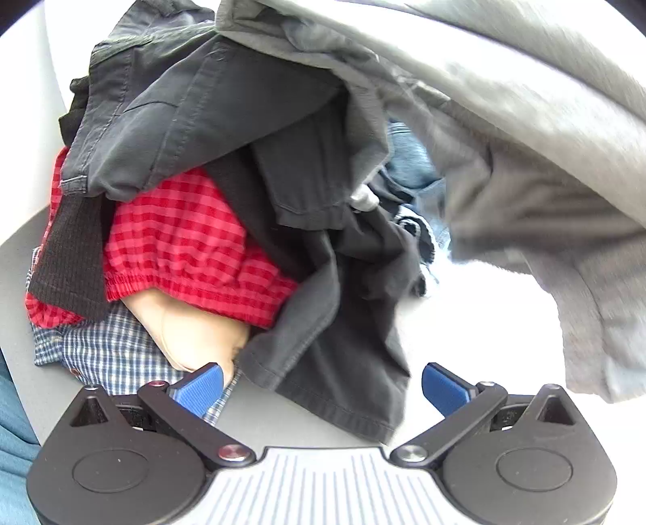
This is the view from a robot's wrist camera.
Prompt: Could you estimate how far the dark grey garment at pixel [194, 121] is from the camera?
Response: Around 164 mm.

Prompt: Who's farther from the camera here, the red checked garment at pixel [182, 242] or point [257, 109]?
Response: The red checked garment at pixel [182, 242].

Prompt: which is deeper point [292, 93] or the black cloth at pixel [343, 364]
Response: The black cloth at pixel [343, 364].

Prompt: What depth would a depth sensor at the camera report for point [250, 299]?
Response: Around 276 mm.

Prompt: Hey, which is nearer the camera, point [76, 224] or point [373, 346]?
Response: Point [76, 224].

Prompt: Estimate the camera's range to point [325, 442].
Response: Around 295 mm.

